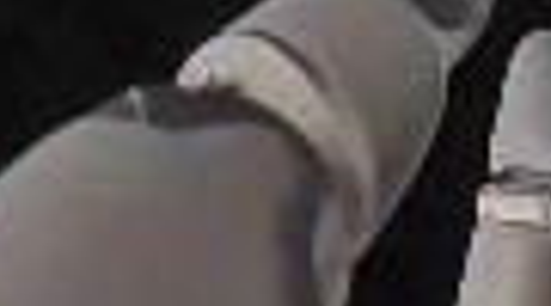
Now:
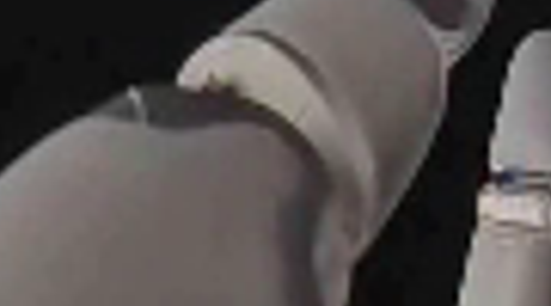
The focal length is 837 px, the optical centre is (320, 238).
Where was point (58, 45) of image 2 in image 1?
out of view
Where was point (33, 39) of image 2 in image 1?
out of view
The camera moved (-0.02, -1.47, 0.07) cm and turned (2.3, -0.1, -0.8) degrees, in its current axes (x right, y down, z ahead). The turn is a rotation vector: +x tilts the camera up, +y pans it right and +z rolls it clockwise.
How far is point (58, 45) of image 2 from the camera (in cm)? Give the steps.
In image 1: out of view, so can't triangulate
Estimated depth ≈ 66.7 cm
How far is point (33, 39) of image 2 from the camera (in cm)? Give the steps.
In image 1: out of view, so can't triangulate
Estimated depth ≈ 67.2 cm
